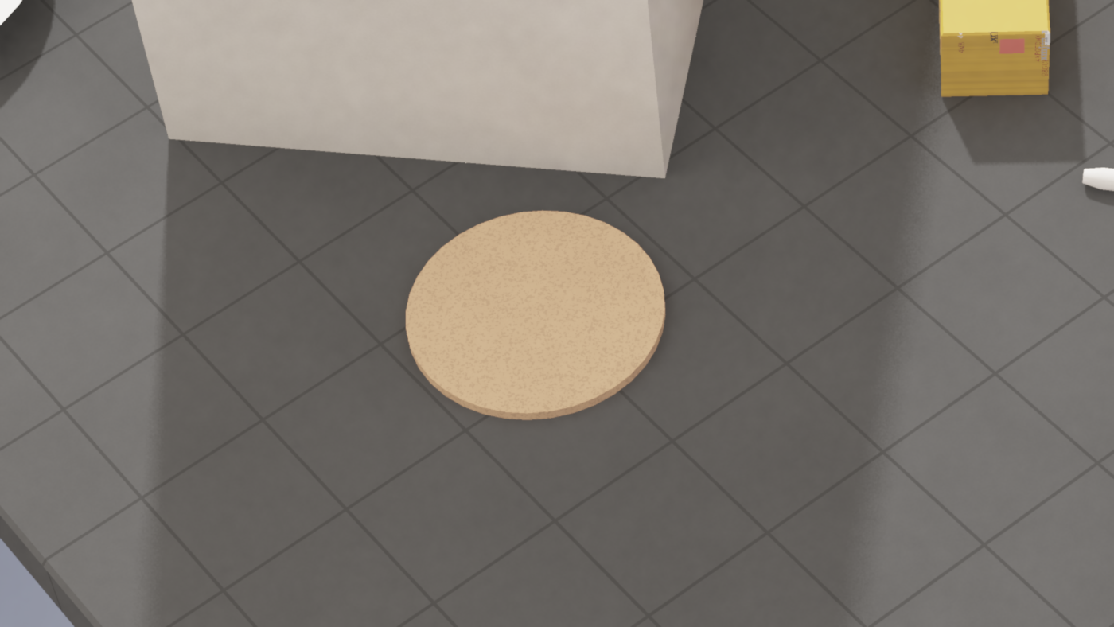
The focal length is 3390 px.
Prompt: Measure the point at x=938, y=153 to the point at x=571, y=161, straight line. I need it in feet.
Response: 0.5

Prompt: I want to know how far the point at x=586, y=296 is from the camera. I need it in feet.
Response: 4.2

Prompt: Distance from camera to the point at x=548, y=462: does it exceed 3 feet? Yes or no?
Response: yes

Prompt: Let me know the depth of the point at x=561, y=317. I need it in feet.
Response: 4.1

